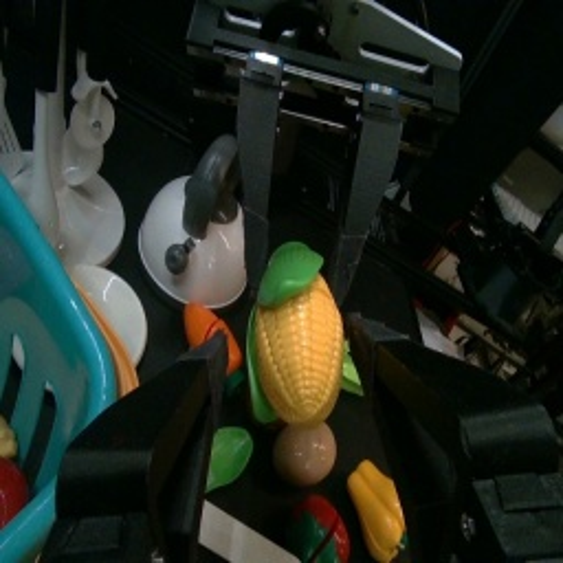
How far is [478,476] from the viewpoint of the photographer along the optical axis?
0.235 feet

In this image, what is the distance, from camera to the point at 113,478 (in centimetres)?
6.9

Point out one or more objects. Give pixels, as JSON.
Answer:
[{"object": "silver kettle", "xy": [196, 232]}, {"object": "corn", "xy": [300, 344]}]

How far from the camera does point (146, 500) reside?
0.226 ft

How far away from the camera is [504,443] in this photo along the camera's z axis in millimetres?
72

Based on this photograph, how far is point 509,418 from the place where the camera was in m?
0.073

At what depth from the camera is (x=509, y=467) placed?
7.2 cm

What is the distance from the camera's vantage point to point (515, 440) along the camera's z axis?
0.072 metres

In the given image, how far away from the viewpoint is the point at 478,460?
0.071 metres
